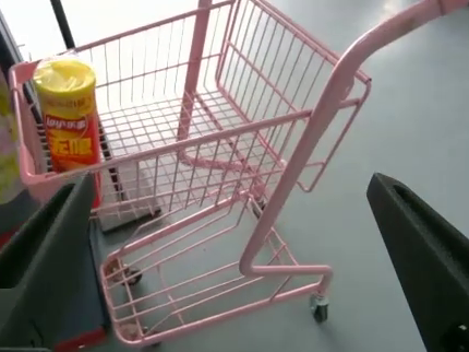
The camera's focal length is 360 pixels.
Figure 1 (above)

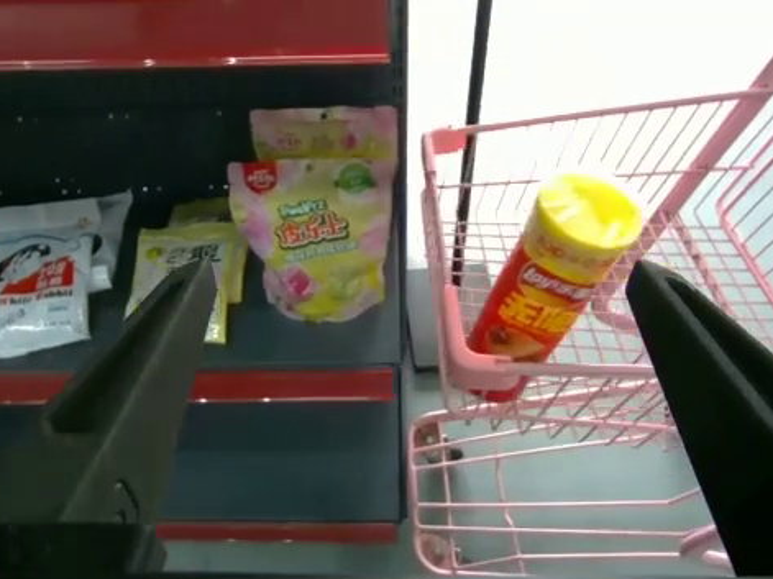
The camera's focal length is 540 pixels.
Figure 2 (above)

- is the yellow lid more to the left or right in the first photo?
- Left.
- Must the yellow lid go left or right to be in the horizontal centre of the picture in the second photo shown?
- Left.
